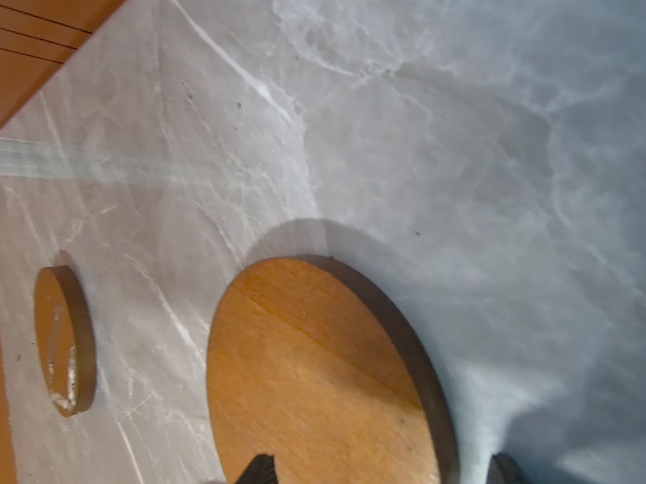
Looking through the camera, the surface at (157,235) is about twenty-two centimetres away.
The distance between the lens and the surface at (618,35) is seven centimetres.
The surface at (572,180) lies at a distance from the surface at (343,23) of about eight centimetres.
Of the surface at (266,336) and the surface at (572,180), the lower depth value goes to the surface at (572,180).
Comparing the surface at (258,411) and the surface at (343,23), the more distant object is the surface at (258,411).
